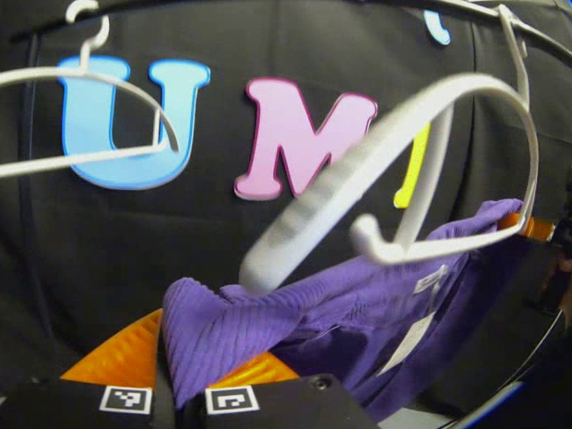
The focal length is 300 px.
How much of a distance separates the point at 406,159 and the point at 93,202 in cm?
83.7

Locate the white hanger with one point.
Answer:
(401, 141)

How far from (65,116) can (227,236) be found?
47.4cm

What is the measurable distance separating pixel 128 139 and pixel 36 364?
87.9 cm

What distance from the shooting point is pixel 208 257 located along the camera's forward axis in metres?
0.675

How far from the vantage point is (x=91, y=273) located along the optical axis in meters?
0.580

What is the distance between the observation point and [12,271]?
487mm

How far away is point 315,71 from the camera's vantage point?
2.045 ft

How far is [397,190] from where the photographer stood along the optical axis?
2.744ft

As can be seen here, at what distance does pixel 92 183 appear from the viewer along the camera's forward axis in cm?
51.3

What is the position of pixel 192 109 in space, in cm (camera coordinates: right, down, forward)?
(-18.2, -24.4, 54.3)

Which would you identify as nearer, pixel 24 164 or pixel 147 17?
pixel 24 164

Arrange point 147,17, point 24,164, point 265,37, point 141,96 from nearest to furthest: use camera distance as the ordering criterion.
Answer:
1. point 24,164
2. point 141,96
3. point 147,17
4. point 265,37

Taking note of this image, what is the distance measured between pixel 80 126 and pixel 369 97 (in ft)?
2.298

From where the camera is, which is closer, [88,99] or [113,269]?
[88,99]

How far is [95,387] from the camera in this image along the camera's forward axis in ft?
0.200

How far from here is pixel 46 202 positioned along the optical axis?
1.590ft

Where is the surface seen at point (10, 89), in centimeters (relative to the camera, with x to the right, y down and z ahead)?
(-56.7, -29.9, 36.5)
